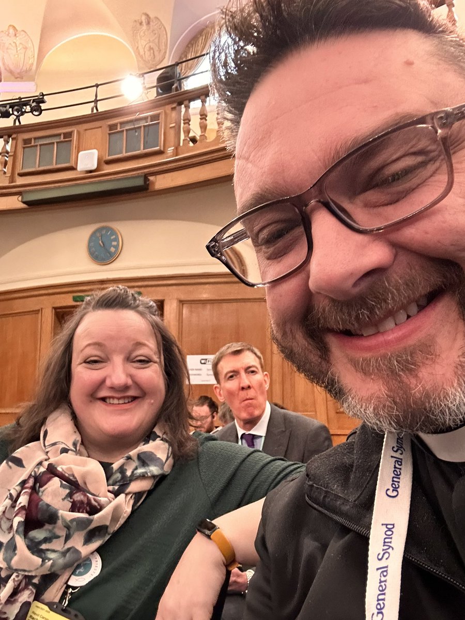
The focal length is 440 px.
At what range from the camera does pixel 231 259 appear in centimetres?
97

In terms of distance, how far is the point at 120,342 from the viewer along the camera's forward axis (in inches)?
58.6

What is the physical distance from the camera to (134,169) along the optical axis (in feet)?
17.7

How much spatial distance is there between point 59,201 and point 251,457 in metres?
5.24

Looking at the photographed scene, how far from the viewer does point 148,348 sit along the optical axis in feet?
5.03

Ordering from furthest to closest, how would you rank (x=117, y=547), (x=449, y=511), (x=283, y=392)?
(x=283, y=392)
(x=117, y=547)
(x=449, y=511)

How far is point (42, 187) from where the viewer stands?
227 inches

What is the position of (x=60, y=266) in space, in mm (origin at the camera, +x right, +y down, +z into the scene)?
(-2325, -582, 5930)

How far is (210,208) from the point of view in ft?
17.6

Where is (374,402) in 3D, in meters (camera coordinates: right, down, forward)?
(0.18, 0.12, 0.57)

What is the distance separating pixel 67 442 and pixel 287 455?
1.52 m

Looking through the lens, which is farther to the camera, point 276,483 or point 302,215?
point 276,483

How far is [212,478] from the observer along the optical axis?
1370 millimetres

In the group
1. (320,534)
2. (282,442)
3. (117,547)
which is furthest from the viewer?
(282,442)

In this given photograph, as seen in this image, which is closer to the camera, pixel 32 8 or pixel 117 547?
pixel 117 547

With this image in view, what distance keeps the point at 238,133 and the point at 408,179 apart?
38 centimetres

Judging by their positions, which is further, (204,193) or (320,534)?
(204,193)

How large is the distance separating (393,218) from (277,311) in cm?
24

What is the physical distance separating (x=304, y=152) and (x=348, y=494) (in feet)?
1.68

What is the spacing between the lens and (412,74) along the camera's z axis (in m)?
0.61

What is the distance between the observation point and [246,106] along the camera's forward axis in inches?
32.6

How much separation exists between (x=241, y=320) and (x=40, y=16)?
7.67 meters

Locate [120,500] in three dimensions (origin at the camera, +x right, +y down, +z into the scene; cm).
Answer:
(-32, 55, 127)
